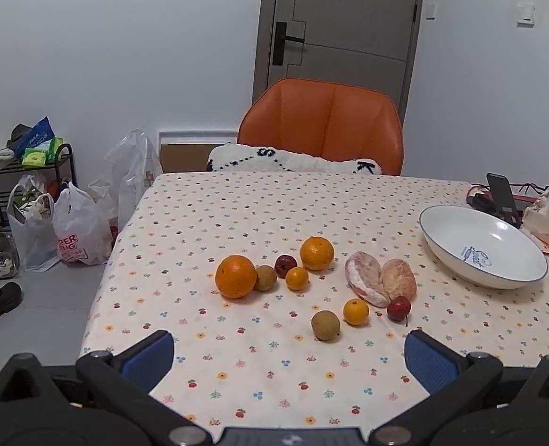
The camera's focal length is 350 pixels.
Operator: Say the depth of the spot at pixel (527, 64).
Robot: 967 millimetres
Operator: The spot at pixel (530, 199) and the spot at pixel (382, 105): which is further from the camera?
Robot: the spot at pixel (382, 105)
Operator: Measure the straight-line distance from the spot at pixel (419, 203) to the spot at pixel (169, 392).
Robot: 533 millimetres
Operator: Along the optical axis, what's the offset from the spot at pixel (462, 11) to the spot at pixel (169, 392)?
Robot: -1038 millimetres
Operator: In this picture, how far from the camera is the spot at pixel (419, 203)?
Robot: 606 millimetres
